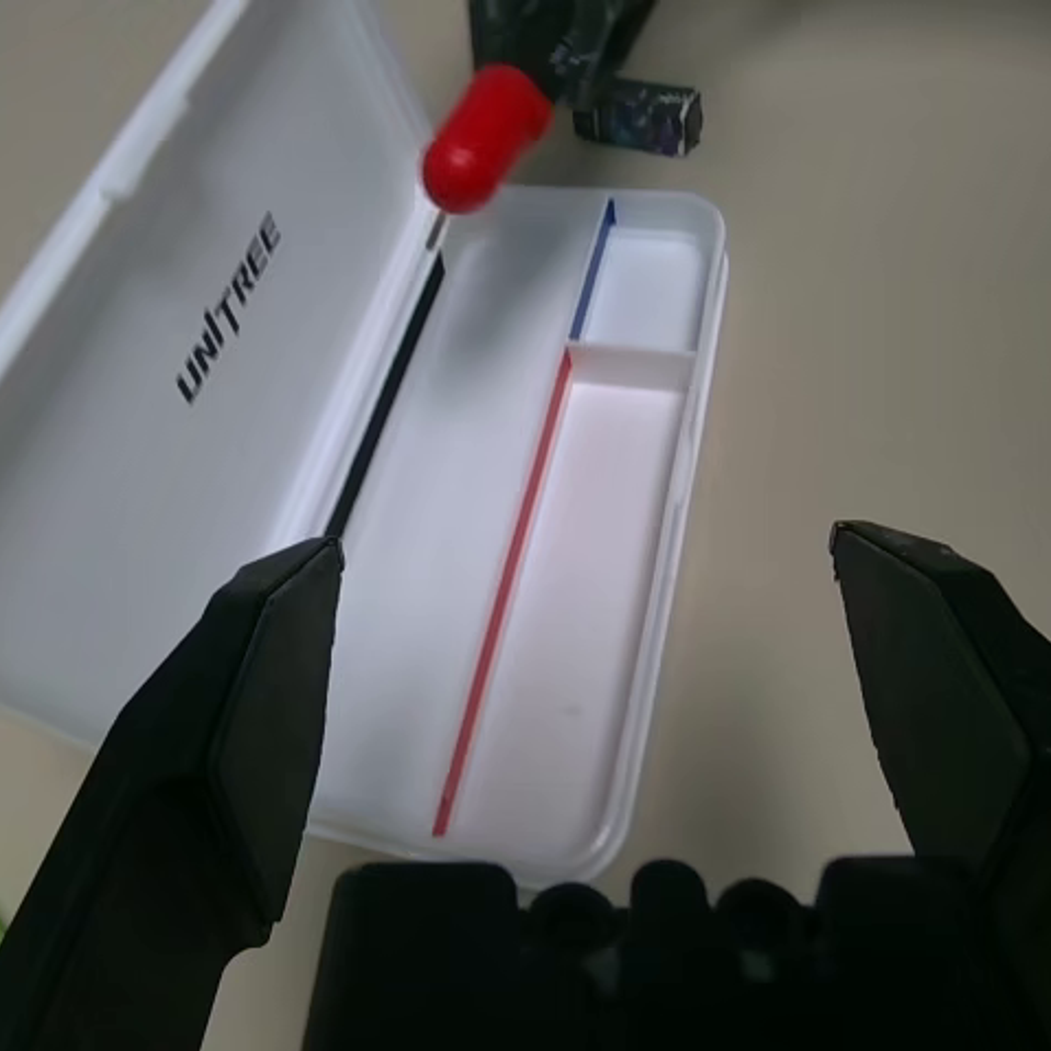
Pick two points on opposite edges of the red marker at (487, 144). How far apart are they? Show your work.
True span: about 1.5 cm
Edge pixels: (451, 114), (512, 165)
Span in pixels = sqrt((512 - 451)^2 + (165 - 114)^2) = 80 px
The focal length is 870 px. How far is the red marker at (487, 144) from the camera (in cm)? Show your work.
Depth = focal length * true span / span in pixels = 870 * 1.5 / 80 = 16.3 cm
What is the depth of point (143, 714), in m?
0.08
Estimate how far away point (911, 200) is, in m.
0.27
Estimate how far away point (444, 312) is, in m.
0.26
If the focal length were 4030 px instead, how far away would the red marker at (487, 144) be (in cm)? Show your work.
Depth = focal length * true span / span in pixels = 4030 * 1.5 / 80 = 75.6 cm
